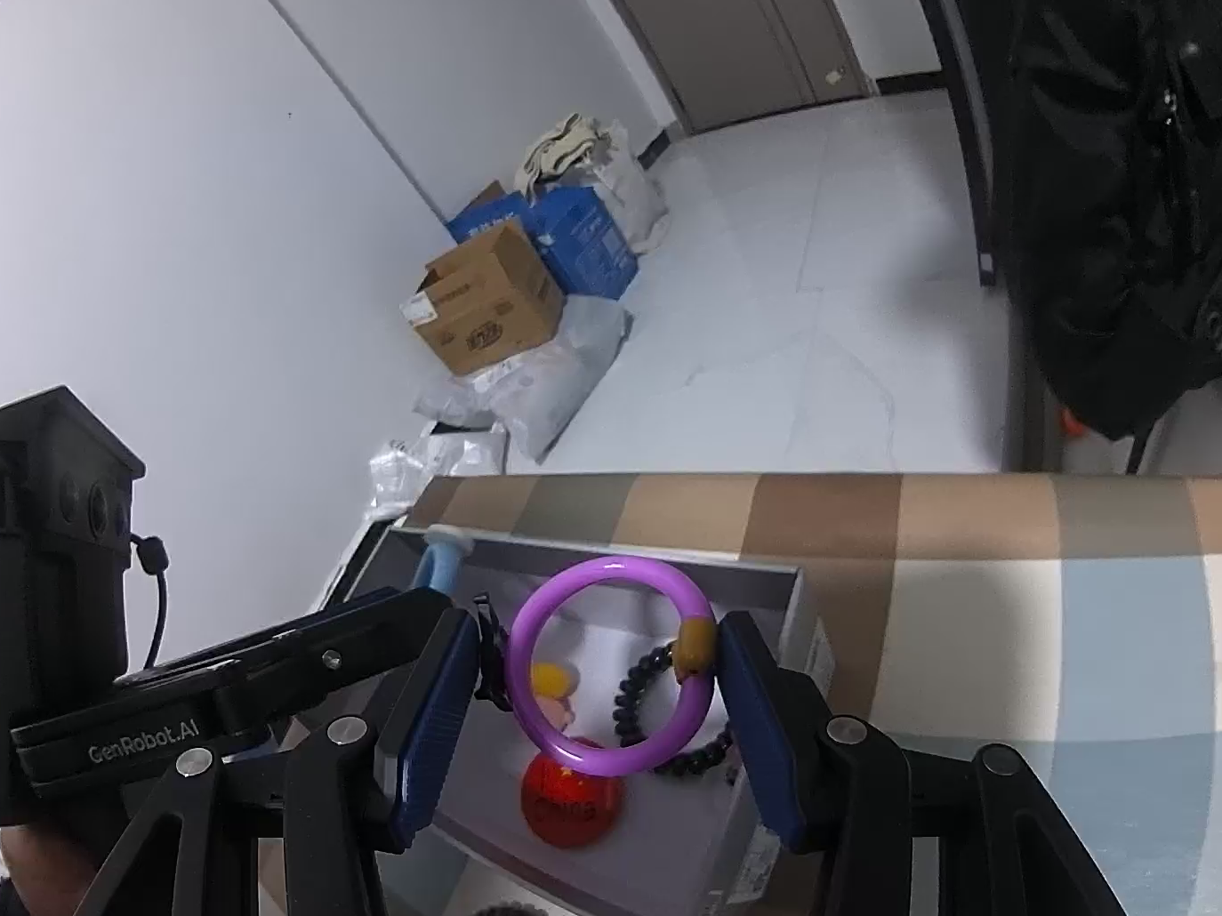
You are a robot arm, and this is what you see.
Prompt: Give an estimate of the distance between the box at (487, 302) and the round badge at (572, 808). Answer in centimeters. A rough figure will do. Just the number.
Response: 99

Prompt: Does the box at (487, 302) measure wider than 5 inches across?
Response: Yes.

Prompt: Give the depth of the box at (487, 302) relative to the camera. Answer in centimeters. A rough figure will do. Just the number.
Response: 102

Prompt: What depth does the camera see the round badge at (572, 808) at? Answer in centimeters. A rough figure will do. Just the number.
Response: 17

